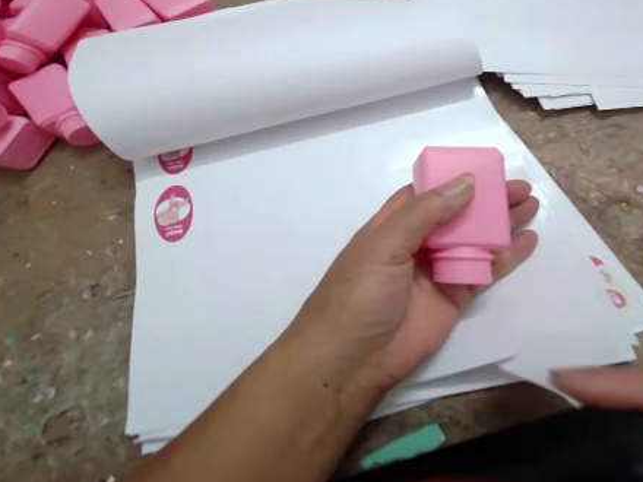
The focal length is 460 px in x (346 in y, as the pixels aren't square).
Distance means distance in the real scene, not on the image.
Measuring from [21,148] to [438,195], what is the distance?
0.302 meters

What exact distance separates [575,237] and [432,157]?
4.45 inches

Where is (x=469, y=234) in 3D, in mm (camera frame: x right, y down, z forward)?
(70, -4, 216)

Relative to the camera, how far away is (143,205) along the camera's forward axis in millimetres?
317

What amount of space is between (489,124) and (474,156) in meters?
0.094

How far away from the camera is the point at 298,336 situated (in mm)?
211

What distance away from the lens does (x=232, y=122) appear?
290 mm

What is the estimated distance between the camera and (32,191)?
349 mm

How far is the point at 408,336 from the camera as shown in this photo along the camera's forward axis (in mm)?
218

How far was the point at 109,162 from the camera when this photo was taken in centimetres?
34.2

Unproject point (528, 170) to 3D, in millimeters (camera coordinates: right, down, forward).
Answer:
(129, -56, 270)

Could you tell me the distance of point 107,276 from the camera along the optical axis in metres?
0.317

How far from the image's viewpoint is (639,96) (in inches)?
10.47

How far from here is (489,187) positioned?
0.212m

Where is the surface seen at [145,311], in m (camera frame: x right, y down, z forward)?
(-0.098, 0.048, 0.296)

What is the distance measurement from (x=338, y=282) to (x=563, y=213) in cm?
15.3
